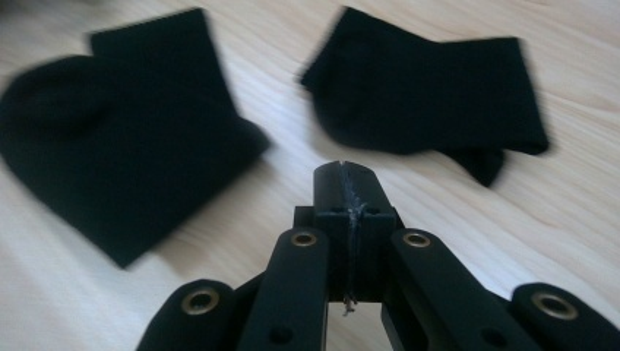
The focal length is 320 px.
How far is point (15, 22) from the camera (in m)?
0.208
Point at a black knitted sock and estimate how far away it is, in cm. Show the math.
Position in the image: (411, 94)
Opposite edges: (303, 76), (538, 118)
Apparent size = √((538 - 303)² + (118 - 76)²) = 239 px
Real size ≈ 12.4 cm
Depth = focal length × real size / apparent size = 320 × 12.4 / 239 = 16.6 cm
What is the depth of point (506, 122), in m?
0.157
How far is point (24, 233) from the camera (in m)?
0.149
